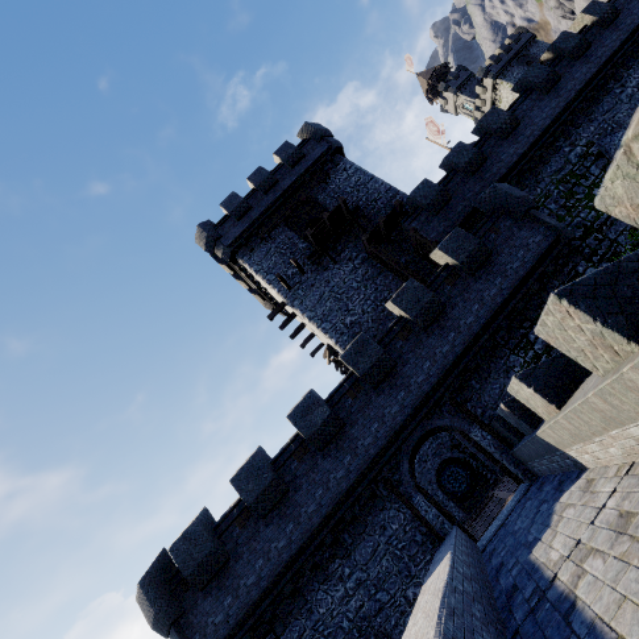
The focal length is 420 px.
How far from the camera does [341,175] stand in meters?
26.9

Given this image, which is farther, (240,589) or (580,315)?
(240,589)

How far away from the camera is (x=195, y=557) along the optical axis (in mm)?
15729

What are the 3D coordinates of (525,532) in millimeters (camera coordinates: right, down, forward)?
(4652, 4738, 9588)

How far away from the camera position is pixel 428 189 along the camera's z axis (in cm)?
2131

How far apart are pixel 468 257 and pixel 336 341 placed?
29.7 feet

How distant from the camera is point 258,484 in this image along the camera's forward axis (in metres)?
15.9

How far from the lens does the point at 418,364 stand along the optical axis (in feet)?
52.9

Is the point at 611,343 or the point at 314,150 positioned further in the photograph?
the point at 314,150

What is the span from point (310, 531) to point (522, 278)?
12137 mm

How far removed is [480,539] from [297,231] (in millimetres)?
19455

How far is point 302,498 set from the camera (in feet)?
51.8

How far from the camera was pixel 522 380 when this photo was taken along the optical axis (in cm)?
794

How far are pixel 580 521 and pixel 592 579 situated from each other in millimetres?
2040

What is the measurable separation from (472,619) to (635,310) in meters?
4.10

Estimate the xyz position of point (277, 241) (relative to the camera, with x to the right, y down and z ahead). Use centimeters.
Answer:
(-256, -503, 2652)

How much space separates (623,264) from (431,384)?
11.8m

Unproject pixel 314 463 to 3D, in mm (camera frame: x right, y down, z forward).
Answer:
(-113, 5177, 16095)

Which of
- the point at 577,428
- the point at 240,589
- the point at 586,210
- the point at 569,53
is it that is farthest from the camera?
the point at 569,53

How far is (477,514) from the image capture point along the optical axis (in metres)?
25.5

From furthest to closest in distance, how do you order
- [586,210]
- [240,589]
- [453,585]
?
[586,210]
[240,589]
[453,585]

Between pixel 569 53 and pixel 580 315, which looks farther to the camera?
pixel 569 53

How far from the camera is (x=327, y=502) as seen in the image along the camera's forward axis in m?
15.5
